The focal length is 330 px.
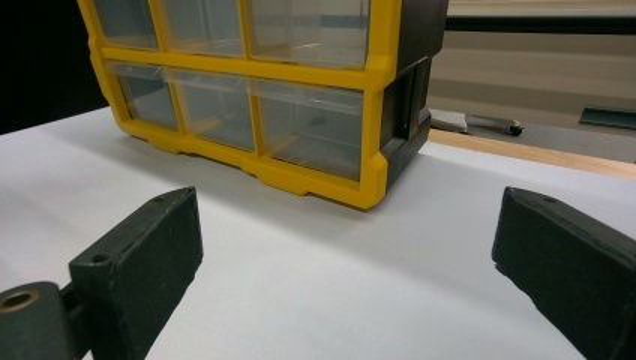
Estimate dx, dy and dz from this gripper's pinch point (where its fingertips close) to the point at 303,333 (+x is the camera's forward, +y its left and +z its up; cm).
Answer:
(7.5, 1.7, -8.2)

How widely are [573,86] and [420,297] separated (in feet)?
4.404

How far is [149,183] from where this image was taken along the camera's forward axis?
344mm

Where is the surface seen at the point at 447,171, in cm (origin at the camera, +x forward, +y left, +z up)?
(34.6, -13.8, 0.8)

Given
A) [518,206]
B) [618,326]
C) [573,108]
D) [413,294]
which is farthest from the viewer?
[573,108]

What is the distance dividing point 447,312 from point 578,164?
0.327m

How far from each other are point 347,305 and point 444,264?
0.259 ft

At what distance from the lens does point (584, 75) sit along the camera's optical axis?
1.131 m

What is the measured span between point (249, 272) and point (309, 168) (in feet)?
0.382

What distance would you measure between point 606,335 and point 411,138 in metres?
0.260

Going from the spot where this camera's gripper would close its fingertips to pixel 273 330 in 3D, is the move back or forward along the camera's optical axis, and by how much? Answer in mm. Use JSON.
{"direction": "forward", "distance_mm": 78}

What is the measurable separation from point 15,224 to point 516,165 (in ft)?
1.621

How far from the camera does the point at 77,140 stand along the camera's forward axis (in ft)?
1.494

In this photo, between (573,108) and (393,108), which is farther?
(573,108)

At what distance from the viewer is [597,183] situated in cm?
31.8

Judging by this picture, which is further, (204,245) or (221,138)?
(221,138)

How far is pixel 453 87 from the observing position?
138.7 centimetres

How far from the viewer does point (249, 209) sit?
0.298 m

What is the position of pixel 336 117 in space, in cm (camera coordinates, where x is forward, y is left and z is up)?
(27.0, -1.6, 5.1)

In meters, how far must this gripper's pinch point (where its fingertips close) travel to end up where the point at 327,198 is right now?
0.197

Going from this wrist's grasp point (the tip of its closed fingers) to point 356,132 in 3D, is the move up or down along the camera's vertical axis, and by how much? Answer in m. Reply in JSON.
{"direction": "up", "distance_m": 0.045}

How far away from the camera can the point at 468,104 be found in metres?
1.385

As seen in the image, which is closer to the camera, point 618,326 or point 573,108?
point 618,326

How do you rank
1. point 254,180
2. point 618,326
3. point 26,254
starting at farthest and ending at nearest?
point 254,180 > point 26,254 > point 618,326

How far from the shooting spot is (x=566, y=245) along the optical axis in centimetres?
7.3

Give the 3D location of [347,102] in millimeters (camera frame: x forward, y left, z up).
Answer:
(245, -22, 58)

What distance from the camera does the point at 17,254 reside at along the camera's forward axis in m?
0.255
